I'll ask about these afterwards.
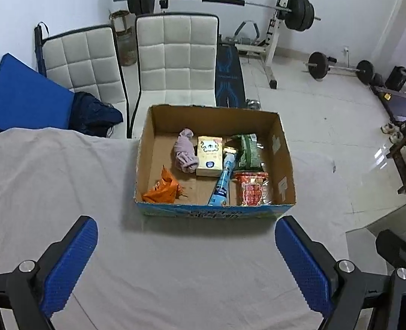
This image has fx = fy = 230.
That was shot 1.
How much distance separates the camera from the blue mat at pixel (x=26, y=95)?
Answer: It's about 66.9cm away.
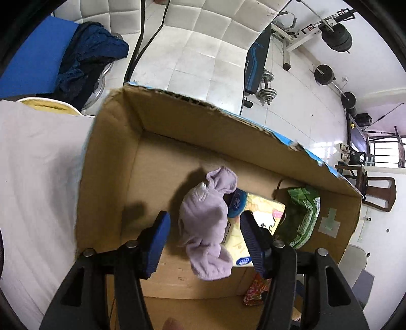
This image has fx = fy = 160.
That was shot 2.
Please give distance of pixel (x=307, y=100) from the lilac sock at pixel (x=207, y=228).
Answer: Best guess: 169.7cm.
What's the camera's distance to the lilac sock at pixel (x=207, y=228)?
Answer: It's 13.9cm away.
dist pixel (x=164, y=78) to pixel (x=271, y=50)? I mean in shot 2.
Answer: About 133.4cm apart.
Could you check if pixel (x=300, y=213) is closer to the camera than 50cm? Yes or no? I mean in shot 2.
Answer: Yes.
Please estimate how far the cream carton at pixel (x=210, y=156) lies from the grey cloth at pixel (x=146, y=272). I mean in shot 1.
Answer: approx 31.2cm
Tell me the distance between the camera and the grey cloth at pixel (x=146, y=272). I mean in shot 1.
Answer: It's about 45.2cm away.
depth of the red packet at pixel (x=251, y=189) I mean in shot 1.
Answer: It's roughly 54.1cm from the lens.
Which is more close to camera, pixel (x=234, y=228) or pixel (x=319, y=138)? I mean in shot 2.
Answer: Pixel (x=234, y=228), by the look of it.
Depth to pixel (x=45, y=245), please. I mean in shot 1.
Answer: Somewhere near 44.1cm.
